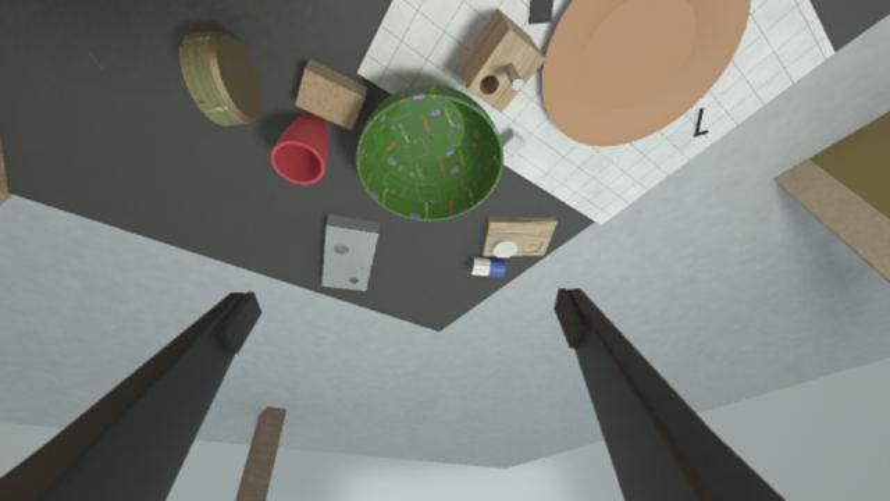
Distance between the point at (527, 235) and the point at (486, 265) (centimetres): 9 cm
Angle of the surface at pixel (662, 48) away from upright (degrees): 90 degrees
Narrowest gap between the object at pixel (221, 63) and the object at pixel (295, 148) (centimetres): 3 cm
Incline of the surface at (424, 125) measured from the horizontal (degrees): 0 degrees
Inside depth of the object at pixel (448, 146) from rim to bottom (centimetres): 8 cm
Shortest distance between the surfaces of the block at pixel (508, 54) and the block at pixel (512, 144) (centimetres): 6 cm
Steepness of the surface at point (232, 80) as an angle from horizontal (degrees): 90 degrees
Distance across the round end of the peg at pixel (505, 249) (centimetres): 4 cm
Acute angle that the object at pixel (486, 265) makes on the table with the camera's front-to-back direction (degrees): 74 degrees
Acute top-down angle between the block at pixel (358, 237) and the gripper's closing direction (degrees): 74 degrees
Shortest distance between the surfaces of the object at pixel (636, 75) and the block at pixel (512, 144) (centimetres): 4 cm
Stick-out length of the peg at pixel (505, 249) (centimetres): 1 cm
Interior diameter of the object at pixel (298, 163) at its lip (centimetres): 5 cm
